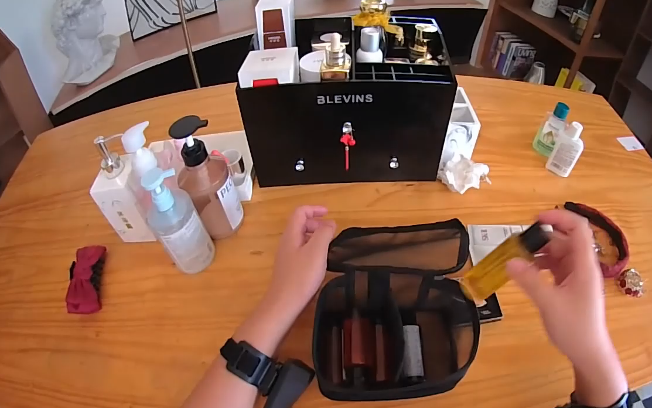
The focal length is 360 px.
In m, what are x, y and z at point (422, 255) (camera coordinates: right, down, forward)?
(0.114, 0.061, 0.415)

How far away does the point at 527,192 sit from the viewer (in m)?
0.573

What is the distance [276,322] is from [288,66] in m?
0.320

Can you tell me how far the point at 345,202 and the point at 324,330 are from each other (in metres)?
0.223

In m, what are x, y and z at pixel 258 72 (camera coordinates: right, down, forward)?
(-0.097, -0.176, 0.460)

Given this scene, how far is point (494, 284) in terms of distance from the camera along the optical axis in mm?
316

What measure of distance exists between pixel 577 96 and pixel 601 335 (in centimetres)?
86.6

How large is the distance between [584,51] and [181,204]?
83.24 inches

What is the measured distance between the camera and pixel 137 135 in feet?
1.401

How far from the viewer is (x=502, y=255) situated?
30.0 cm

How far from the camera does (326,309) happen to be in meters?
0.421

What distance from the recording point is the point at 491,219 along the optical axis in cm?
53.2

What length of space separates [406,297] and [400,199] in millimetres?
208

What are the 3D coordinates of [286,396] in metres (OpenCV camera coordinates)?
(-0.050, 0.200, 0.344)

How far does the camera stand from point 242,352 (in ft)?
1.118

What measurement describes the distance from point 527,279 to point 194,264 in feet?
1.429

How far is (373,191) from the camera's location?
59.1 cm

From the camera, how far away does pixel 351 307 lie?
1.350 ft
